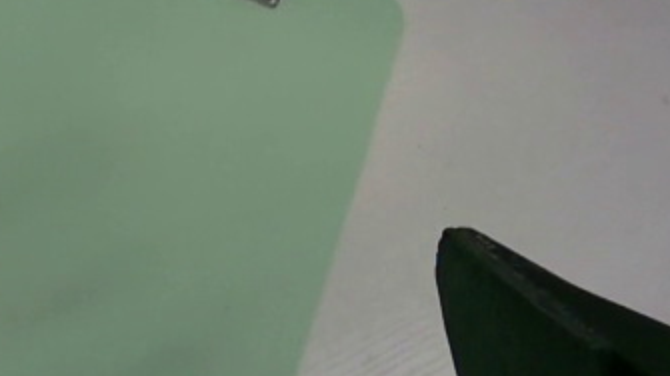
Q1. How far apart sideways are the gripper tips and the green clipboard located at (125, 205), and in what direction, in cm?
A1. left 3.7 cm

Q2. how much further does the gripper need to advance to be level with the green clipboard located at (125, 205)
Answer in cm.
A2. approximately 10.4 cm

